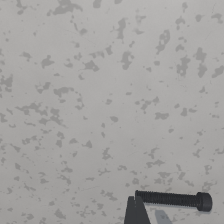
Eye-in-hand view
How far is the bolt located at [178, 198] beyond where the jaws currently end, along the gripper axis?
3.7 centimetres ahead.
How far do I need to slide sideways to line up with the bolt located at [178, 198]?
Roughly 4.0 centimetres right for the bolt located at [178, 198].
